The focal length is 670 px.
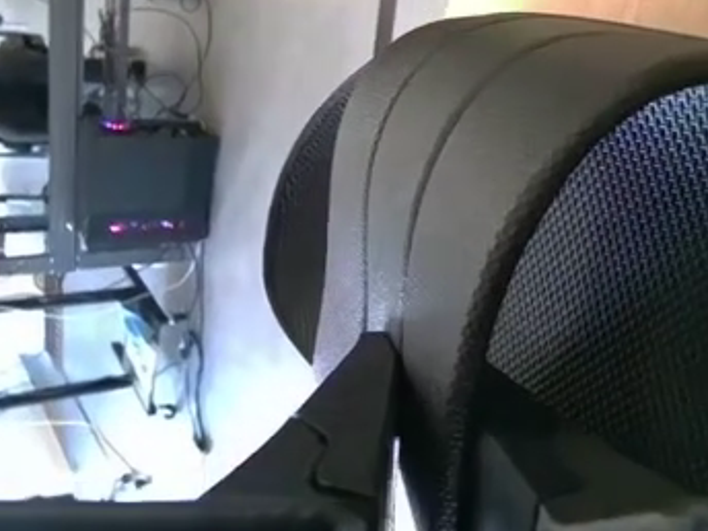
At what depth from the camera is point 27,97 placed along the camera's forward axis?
292.1 cm

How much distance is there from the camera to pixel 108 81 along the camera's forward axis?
9.819 ft

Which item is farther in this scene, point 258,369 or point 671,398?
point 258,369

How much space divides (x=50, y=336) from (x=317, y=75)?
2.892 m

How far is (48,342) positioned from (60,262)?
4.856ft

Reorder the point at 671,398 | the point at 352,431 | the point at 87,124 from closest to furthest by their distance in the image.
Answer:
the point at 352,431
the point at 671,398
the point at 87,124

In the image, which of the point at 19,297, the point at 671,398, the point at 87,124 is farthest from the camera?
the point at 19,297

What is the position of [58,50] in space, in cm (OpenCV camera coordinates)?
(-120.6, -87.9, 269.9)

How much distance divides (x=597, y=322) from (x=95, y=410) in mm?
4681

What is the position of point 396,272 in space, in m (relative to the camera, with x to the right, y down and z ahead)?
(0.006, 0.001, 0.097)

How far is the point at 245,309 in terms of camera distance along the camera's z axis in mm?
2745

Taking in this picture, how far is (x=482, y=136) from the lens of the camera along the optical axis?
83mm

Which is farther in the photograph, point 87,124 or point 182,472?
point 182,472

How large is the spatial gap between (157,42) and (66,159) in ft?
2.660

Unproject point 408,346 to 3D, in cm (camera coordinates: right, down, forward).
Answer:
(0.8, 1.1, 9.3)

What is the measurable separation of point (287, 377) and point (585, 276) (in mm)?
2415

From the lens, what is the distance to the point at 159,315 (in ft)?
10.967

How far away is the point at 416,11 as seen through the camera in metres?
1.725

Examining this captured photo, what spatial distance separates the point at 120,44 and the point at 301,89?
129.2 cm

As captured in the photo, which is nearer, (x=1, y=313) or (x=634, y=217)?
(x=634, y=217)

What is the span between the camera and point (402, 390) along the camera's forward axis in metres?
0.095

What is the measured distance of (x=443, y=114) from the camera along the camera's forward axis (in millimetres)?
94

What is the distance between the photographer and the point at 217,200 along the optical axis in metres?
2.864
